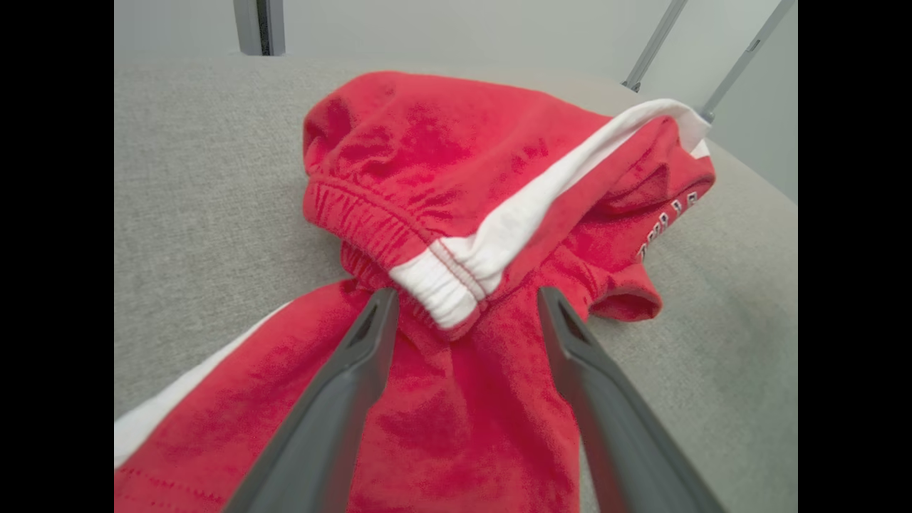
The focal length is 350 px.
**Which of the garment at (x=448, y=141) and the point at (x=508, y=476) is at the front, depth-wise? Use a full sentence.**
Between the garment at (x=448, y=141) and the point at (x=508, y=476), the one more in the foreground is the point at (x=508, y=476).

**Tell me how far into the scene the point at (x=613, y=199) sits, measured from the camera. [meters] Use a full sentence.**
From where the picture was taken, the point at (x=613, y=199) is about 0.165 meters away.

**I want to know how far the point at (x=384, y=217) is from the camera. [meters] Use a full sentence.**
The image puts the point at (x=384, y=217) at a depth of 0.113 meters.

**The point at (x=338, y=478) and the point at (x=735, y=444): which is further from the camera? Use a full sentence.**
Of the point at (x=338, y=478) and the point at (x=735, y=444), the one farther from the camera is the point at (x=735, y=444).

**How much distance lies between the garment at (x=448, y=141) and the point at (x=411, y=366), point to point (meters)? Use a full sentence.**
Measured point to point, the garment at (x=448, y=141) and the point at (x=411, y=366) are 0.084 meters apart.

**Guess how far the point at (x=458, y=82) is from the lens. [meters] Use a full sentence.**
From where the picture was taken, the point at (x=458, y=82) is about 0.152 meters away.

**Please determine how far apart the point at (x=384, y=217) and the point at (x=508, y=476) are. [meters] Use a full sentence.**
From the point at (x=384, y=217) to the point at (x=508, y=476) it is 0.094 meters.

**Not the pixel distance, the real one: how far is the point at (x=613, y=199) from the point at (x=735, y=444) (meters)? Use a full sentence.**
The distance separating the point at (x=613, y=199) and the point at (x=735, y=444) is roughly 0.138 meters.

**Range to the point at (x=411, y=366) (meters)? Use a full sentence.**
The point at (x=411, y=366) is at a depth of 0.125 meters.

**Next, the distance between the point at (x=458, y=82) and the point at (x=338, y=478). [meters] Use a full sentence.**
A string stretched from the point at (x=458, y=82) to the point at (x=338, y=478) would measure 0.148 meters.

